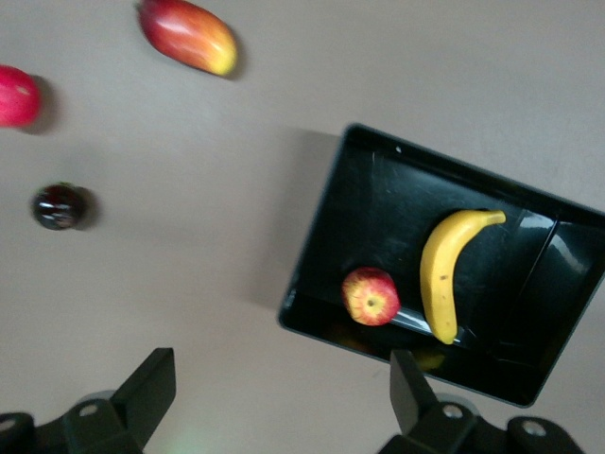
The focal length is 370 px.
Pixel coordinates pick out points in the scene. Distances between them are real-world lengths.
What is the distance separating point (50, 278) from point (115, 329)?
0.120 metres

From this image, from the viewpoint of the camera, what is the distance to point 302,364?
54.5 cm

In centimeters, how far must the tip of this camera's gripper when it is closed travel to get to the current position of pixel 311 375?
41.5

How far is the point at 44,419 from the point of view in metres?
0.588

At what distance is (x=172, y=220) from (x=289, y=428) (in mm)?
366

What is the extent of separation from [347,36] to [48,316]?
0.581m

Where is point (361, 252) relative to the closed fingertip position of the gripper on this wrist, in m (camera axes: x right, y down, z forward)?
(0.087, -0.033, 0.339)

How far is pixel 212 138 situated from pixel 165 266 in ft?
0.631

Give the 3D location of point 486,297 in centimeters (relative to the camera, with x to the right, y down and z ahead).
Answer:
(25.2, 9.2, 50.8)

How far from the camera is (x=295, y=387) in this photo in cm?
55.3

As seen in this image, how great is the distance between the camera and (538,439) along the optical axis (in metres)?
0.091

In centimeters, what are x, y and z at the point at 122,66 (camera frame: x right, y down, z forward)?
(-23.4, -21.0, 46.4)

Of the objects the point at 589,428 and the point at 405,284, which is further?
the point at 589,428

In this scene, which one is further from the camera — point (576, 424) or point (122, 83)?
point (576, 424)

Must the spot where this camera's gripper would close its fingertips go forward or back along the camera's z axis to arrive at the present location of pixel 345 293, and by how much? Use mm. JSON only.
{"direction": "forward", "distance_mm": 299}

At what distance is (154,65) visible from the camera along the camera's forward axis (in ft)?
1.516

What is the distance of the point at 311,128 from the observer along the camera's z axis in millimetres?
472

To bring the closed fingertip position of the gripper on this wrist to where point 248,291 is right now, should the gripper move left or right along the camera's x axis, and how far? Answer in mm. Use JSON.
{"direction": "left", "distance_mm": 72}

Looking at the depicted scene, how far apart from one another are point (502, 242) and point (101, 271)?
564 millimetres

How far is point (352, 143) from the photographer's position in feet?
1.547

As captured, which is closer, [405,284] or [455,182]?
[455,182]

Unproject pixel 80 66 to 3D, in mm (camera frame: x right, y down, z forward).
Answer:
(-289, -211, 466)

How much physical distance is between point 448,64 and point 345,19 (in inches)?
5.43

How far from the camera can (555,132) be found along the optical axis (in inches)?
18.05

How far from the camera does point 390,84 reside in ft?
1.495
